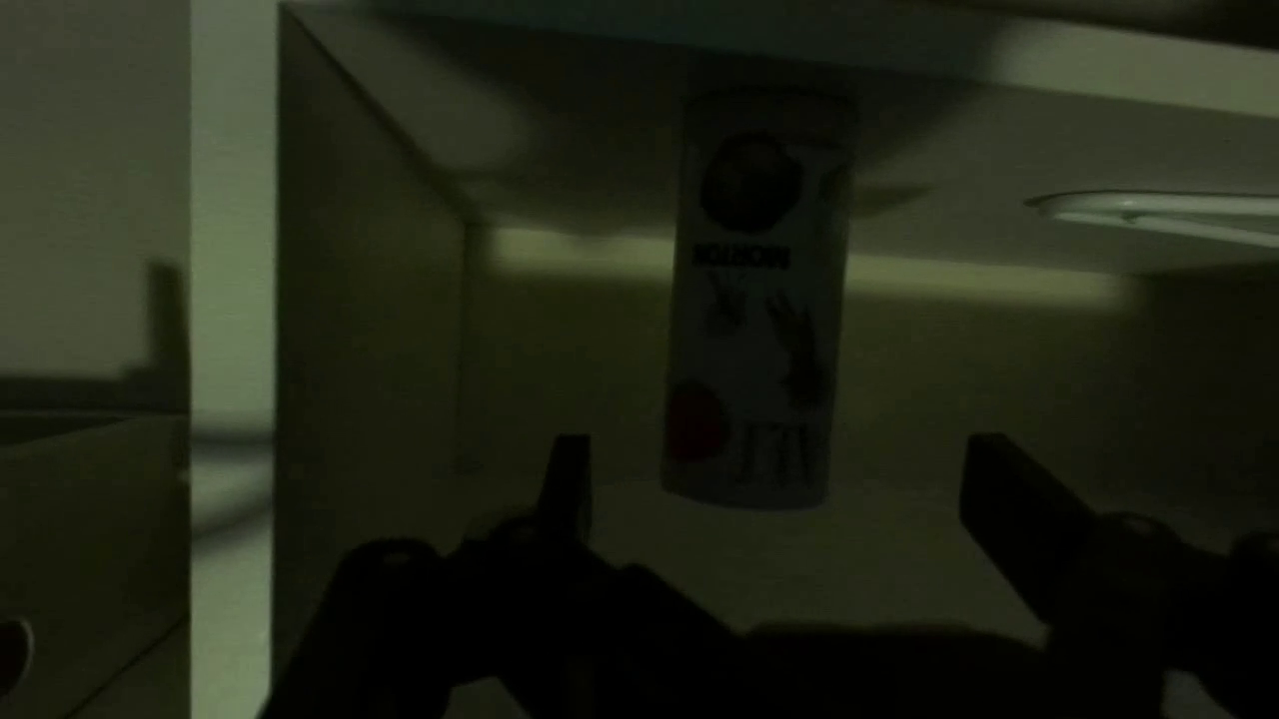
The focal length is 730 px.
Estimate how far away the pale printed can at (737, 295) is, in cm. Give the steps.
Actual span ≈ 3.8 cm
Edge pixels: (672, 291), (842, 302)
Span in pixels = √((842 - 672)² + (302 - 291)²) = 170 px
Depth = focal length × actual span / span in pixels = 730 × 3.8 / 170 = 16.3 cm
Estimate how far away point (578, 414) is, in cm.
50.9
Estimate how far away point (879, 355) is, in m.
0.536
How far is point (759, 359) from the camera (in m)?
0.159
